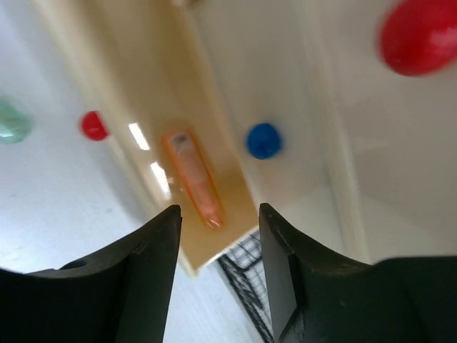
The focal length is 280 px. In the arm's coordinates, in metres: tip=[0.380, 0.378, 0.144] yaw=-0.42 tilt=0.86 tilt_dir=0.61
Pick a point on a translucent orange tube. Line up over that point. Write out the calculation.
Translucent orange tube: at (181, 148)
Going straight down, the gripper lands at: (157, 178)
Gap right in the picture ~ 0.021 m
Gap up in the picture ~ 0.026 m
Picture right, in the arm's axes = (cos(yaw), sin(yaw)) = (cos(-0.42), sin(-0.42)) = (0.913, -0.408)
Picture up, in the arm's axes = (-sin(yaw), cos(yaw)) = (0.408, 0.913)
Move = gap right * picture right + gap up * picture up = 0.021 * (0.913, -0.408) + 0.026 * (0.408, 0.913) = (0.030, 0.015) m
Goal = tip + move = (0.380, 0.378) + (0.030, 0.015) = (0.410, 0.393) m
Length of the move = sqrt(0.030**2 + 0.015**2) = 0.034 m
Lined up before moving (within 0.02 m)? 0.034 >= 0.02, so no
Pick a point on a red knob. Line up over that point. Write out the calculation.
Red knob: at (93, 128)
Going straight down, the gripper lands at: (157, 178)
Gap right in the picture ~ -0.051 m
Gap up in the picture ~ 0.044 m
Picture right, in the arm's axes = (cos(yaw), sin(yaw)) = (cos(-0.42), sin(-0.42)) = (0.913, -0.408)
Picture up, in the arm's axes = (-sin(yaw), cos(yaw)) = (0.408, 0.913)
Move = gap right * picture right + gap up * picture up = -0.051 * (0.913, -0.408) + 0.044 * (0.408, 0.913) = (-0.029, 0.061) m
Goal = tip + move = (0.380, 0.378) + (-0.029, 0.061) = (0.351, 0.439) m
Length of the move = sqrt((-0.029)**2 + 0.061**2) = 0.068 m
Lined up before moving (within 0.02 m)? 0.068 >= 0.02, so no
